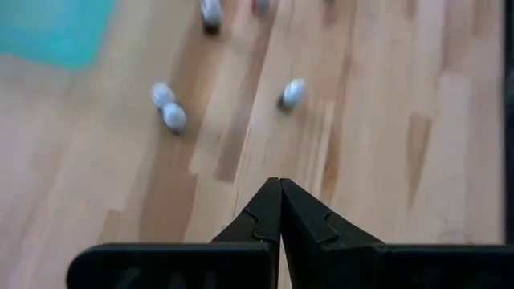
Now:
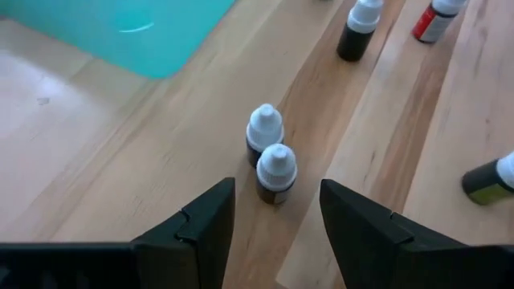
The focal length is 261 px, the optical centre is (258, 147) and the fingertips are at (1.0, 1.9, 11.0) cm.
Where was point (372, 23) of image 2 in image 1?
[217, 11]
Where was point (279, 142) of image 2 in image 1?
[172, 101]
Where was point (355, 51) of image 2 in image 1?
[213, 30]
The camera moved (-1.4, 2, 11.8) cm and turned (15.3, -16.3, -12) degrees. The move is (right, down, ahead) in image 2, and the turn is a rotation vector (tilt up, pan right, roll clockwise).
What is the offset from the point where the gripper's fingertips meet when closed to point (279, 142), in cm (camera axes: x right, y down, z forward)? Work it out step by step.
In image 1: (172, 101)
Lens distortion: small
Without the rotation = (172, 101) rotated by (-15.3, 16.3, 12) degrees = (253, 163)
Parallax in x = 253 − 279 = -26 px
Pixels from centre = 253 − 258 = -5 px
Depth = (focal length × move right − pixels from centre × move ahead) ÷ parallax = (261 × (-1.4) − (-5) × 11.8) ÷ (-26) = (-365.4 − (-59)) ÷ (-26) = -306.4 ÷ (-26) = 11.8 cm
Right of the camera = (x − centre x) × depth ÷ focal length = (279 − 258) × 11.8 ÷ 261 = 0.9 cm
Down from the camera = (y − centre y) × depth ÷ focal length = (142 − 147) × 11.8 ÷ 261 = -0.2 cm
From the fingertips = (right, down, depth) − fingertips = (0.9, -0.2, 11.8) − (1.0, 1.9, 11.0) = (-0.1, -2.1, 0.8) cm
Between the fingers? no
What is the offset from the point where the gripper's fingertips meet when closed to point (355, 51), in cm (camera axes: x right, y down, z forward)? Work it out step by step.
In image 1: (213, 30)
Lens distortion: small
Without the rotation = (213, 30) rotated by (-15.3, 16.3, 12) degrees = (305, 107)
Parallax in y = 107 − 51 = 56 px
Pixels from centre = 107 − 147 = -40 px
Depth = (focal length × move down − pixels from centre × move ahead) ÷ parallax = (261 × 2 − (-40) × 11.8) ÷ 56 = (522 − (-472)) ÷ 56 = 994 ÷ 56 = 17.8 cm
Right of the camera = (x − centre x) × depth ÷ focal length = (355 − 258) × 17.8 ÷ 261 = 6.6 cm
Down from the camera = (y − centre y) × depth ÷ focal length = (51 − 147) × 17.8 ÷ 261 = -6.5 cm
From the fingertips = (right, down, depth) − fingertips = (6.6, -6.5, 17.8) − (1.0, 1.9, 11.0) = (5.6, -8.4, 6.8) cm
Between the fingers? no
